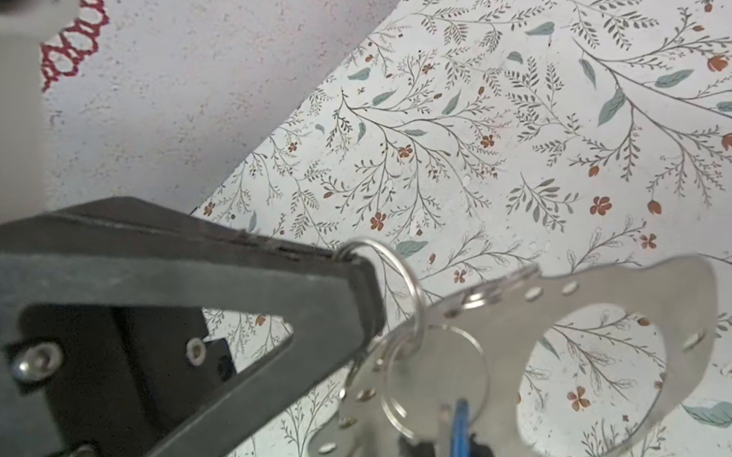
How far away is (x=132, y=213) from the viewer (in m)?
0.13

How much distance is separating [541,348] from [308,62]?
502 mm

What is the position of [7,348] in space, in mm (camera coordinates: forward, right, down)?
(109, -65, 20)

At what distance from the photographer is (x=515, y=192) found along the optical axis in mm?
411

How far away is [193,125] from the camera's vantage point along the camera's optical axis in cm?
67.7

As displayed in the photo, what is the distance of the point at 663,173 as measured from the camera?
0.34m

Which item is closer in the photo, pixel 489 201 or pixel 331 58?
pixel 489 201

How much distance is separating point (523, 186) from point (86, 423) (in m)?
0.36

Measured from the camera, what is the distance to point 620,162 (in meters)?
0.37

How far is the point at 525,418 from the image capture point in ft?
1.09

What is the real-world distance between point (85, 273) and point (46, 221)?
22mm

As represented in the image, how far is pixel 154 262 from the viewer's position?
0.10m

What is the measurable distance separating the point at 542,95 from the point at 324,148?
251mm

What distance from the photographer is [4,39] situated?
134mm

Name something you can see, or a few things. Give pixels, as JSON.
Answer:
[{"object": "keyring", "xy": [681, 311]}]

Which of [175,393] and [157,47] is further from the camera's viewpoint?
[157,47]

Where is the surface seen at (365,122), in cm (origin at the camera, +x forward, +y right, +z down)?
(56.1, 0.3, -11.3)
